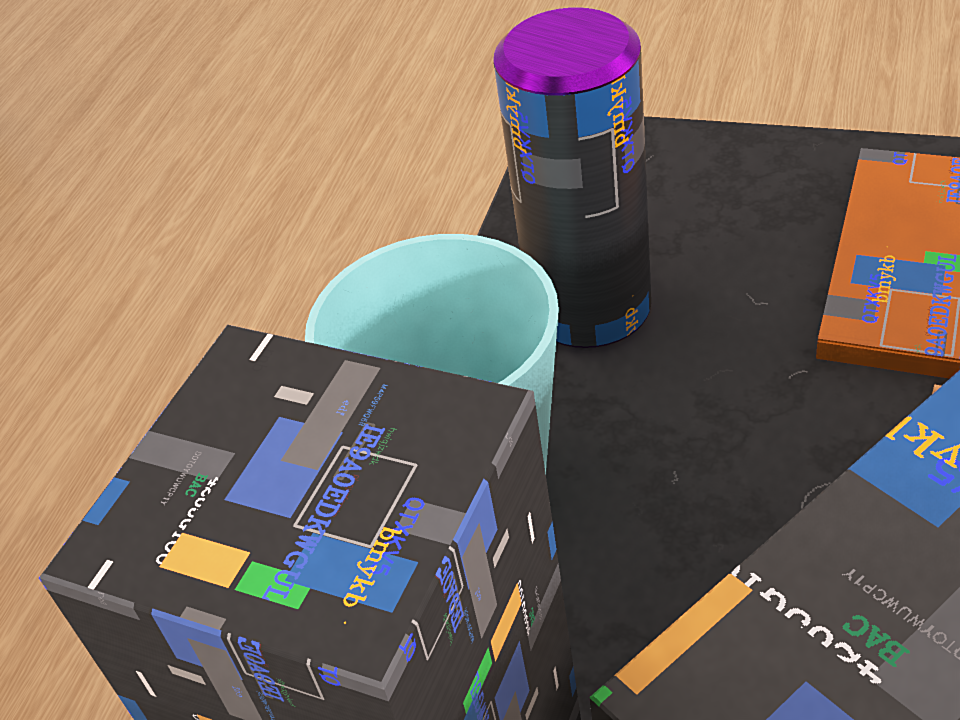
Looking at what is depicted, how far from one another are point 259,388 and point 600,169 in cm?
22.7

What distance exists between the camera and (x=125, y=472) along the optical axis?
0.246m

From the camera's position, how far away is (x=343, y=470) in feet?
0.785

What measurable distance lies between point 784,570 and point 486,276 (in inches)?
6.75

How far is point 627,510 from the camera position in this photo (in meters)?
0.462

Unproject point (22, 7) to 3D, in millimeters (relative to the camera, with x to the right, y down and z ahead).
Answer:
(-975, -751, 2640)

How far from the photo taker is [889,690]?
0.950 ft

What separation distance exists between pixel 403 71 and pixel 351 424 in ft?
6.894

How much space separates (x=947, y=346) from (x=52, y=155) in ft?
6.636

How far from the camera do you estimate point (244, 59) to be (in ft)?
7.794

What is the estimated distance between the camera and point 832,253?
0.544 meters

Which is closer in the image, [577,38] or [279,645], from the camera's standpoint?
[279,645]

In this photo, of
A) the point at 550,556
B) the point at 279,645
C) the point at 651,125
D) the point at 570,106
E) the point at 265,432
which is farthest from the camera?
the point at 651,125

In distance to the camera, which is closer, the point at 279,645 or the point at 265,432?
the point at 279,645

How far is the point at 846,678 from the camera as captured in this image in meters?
0.293

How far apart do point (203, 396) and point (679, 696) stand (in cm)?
13.3

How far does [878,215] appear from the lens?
541mm

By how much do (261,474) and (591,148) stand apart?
0.790 feet

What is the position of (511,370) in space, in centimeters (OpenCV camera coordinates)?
(1.2, 0.4, 46.6)

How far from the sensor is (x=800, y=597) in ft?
1.016

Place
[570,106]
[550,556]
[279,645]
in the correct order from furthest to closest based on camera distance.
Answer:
[570,106] → [550,556] → [279,645]

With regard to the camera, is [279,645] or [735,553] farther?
[735,553]

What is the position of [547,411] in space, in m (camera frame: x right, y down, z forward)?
(0.023, 0.018, 0.429)
